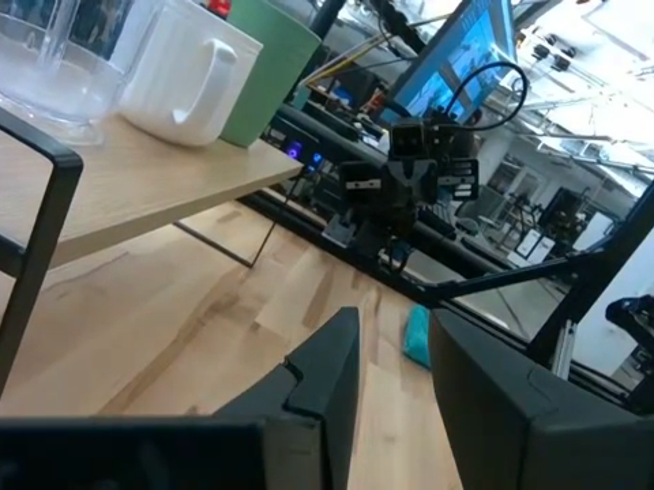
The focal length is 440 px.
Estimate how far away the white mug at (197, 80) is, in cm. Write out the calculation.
Real size: about 7.2 cm
Edges: (142, 53), (236, 99)
Apparent size = sqrt((236 - 142)^2 + (99 - 53)^2) = 105 px
Distance from the camera = focal length * real size / apparent size = 440 * 7.2 / 105 = 30.2 cm
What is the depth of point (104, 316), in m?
0.31
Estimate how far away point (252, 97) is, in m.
0.42
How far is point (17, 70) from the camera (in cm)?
21.4
